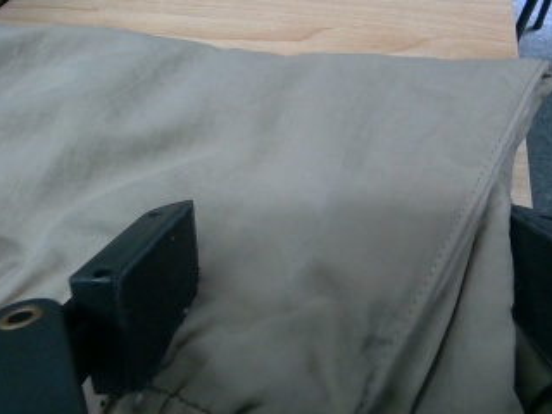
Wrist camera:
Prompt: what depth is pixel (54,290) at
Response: 9.1 cm, roughly.

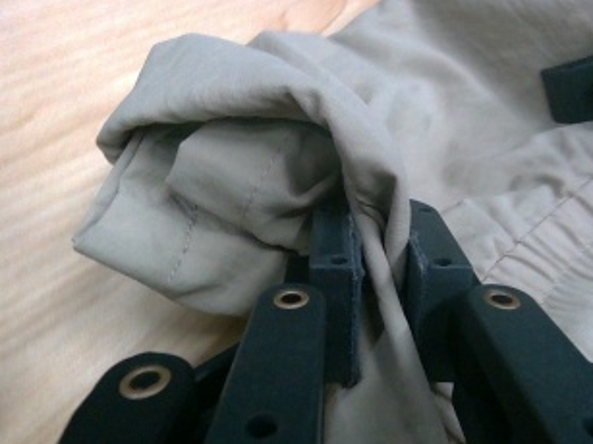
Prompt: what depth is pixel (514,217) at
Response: 14.3 cm, roughly.

